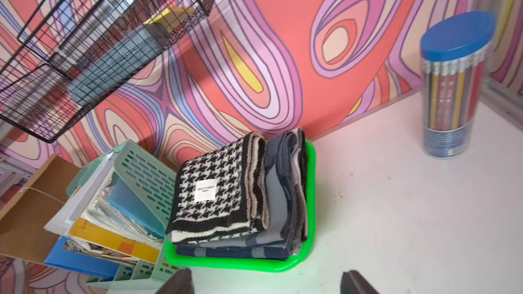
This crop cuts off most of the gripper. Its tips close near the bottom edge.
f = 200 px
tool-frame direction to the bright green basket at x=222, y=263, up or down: down
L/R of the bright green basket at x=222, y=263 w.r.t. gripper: left
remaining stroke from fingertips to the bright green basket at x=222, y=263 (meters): 0.195
